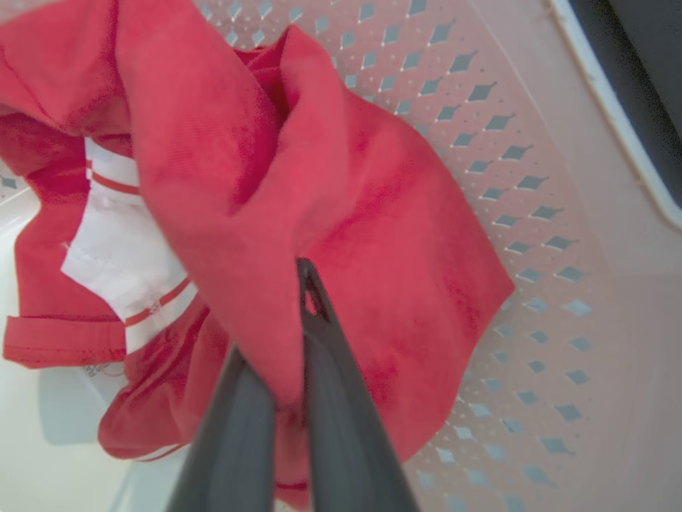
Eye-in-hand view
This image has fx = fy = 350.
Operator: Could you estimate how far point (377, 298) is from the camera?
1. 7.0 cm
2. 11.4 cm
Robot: 2. 11.4 cm
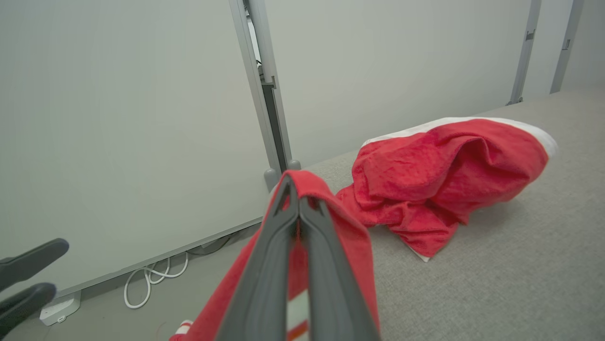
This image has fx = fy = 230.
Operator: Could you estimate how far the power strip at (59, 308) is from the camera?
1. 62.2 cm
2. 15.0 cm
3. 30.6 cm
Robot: 1. 62.2 cm
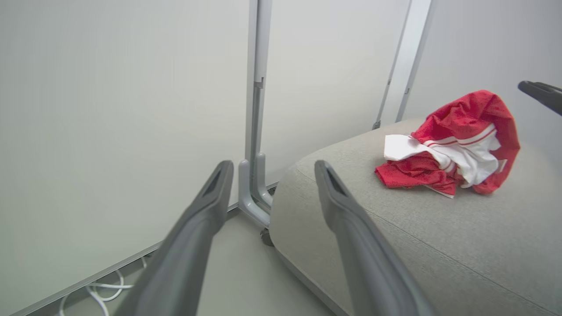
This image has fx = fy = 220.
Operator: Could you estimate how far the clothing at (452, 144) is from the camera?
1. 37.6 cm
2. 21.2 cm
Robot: 1. 37.6 cm
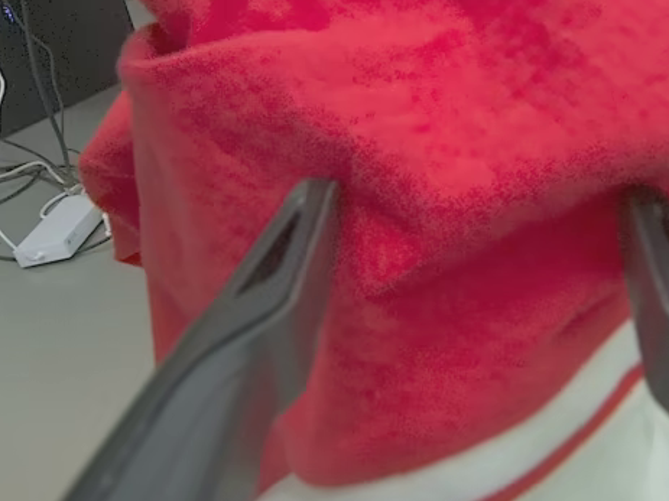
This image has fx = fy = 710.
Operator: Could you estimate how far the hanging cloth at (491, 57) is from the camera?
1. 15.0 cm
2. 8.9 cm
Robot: 2. 8.9 cm
